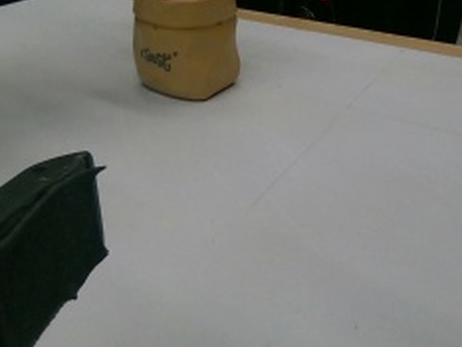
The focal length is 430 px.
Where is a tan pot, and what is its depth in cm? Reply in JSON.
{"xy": [183, 36], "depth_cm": 30.3}
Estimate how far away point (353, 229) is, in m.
0.215
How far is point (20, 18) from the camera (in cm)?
51.6
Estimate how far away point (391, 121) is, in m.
0.306
